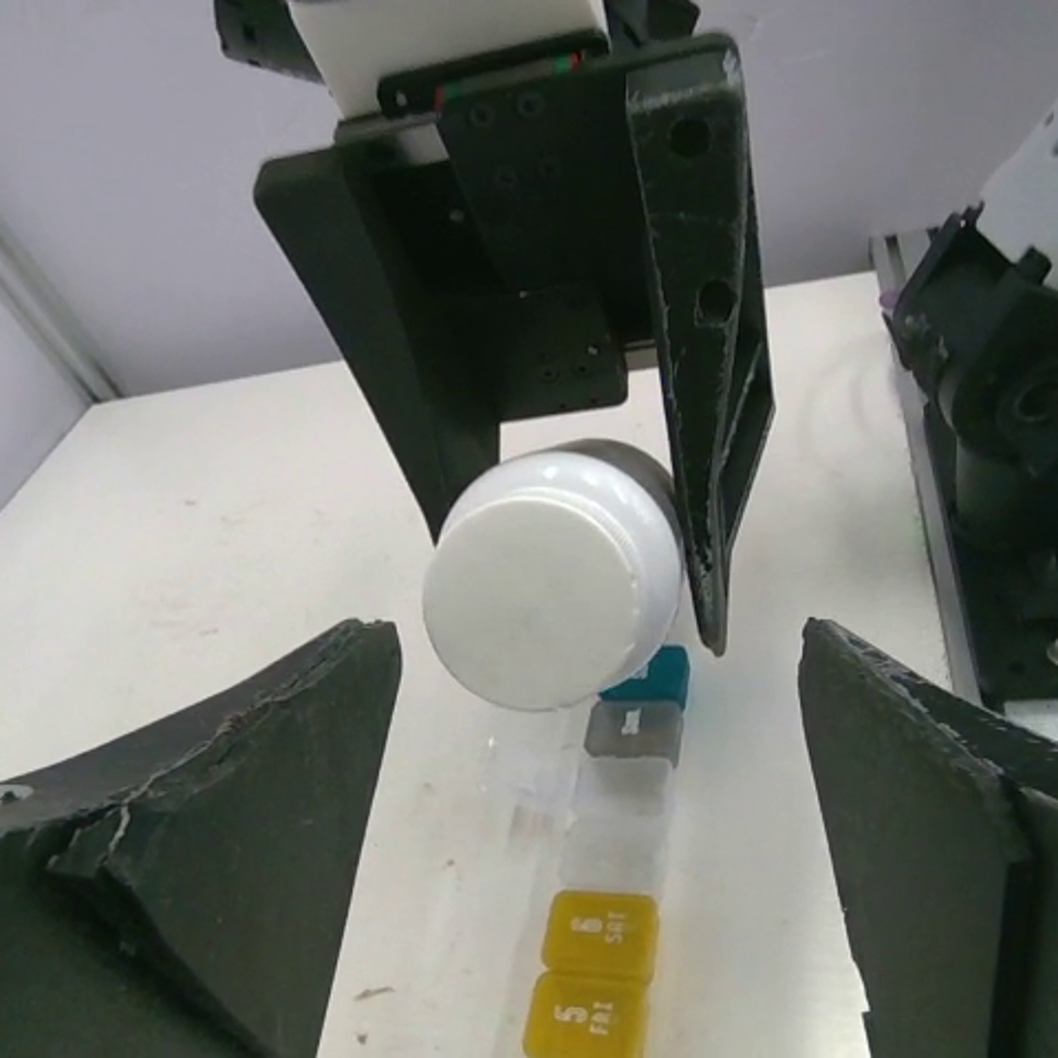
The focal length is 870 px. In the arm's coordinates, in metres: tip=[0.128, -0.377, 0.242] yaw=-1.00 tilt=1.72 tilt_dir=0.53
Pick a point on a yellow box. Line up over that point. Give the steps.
Yellow box: pixel (583, 1015)
Spot straight below the gripper: (592, 642)
Offset right in the picture ≈ -0.058 m
Offset up in the picture ≈ 0.011 m, after correcting for the viewing angle (in raw pixels, the point is below the landing spot)
Picture right, in the arm's axes = (cos(yaw), sin(yaw)) = (cos(-1.00), sin(-1.00)) = (0.540, -0.841)
Picture up, in the arm's axes = (-sin(yaw), cos(yaw)) = (0.841, 0.540)
Move = offset right × picture right + offset up × picture up = -0.058 × (0.540, -0.841) + 0.011 × (0.841, 0.540) = (-0.022, 0.055) m
New position = tip + move = (0.128, -0.377) + (-0.022, 0.055) = (0.106, -0.322) m
Length of the move = √((-0.022)² + 0.055²) = 0.059 m
Lined up before moving (within 0.02 m)? 0.059 ≥ 0.02, so no
